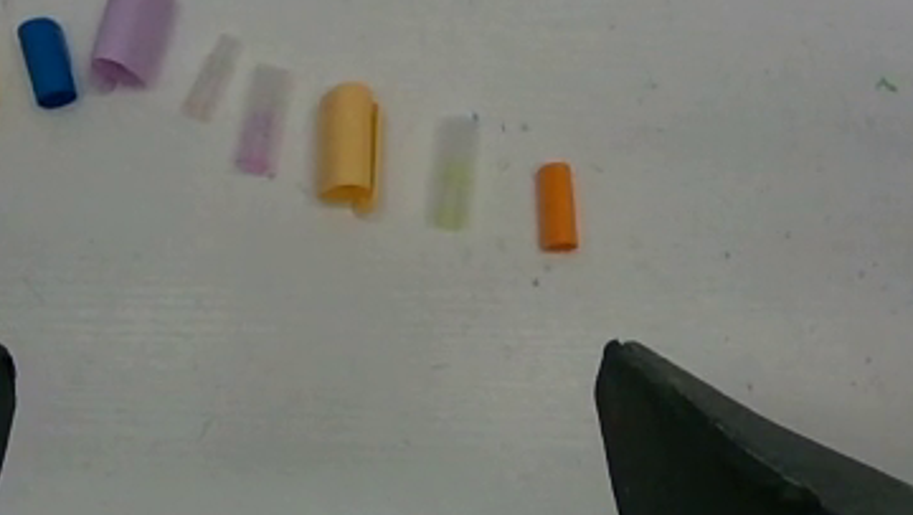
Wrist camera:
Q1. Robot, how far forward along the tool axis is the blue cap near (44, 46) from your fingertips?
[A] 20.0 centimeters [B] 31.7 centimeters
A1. A

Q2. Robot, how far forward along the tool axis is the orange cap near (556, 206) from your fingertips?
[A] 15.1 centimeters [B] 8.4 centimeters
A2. A

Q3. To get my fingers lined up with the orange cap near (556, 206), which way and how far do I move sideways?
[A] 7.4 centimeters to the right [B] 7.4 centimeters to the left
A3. A

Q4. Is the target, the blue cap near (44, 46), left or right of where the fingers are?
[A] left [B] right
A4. A

